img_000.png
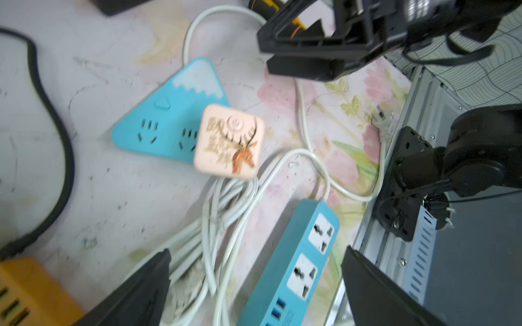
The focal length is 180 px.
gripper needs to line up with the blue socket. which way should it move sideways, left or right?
left

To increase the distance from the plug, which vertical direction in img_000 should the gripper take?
down

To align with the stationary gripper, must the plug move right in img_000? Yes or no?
Yes

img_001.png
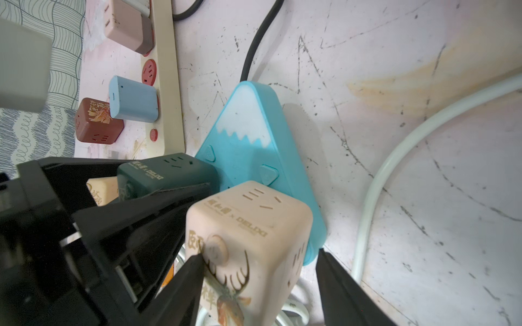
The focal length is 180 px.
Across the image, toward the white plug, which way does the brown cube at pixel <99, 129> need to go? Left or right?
right

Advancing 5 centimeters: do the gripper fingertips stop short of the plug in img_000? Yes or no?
Yes

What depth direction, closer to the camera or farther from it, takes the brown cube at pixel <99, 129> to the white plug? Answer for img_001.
closer

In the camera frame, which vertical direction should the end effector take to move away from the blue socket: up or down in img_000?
down

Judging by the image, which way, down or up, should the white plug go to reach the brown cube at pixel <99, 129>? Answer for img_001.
up

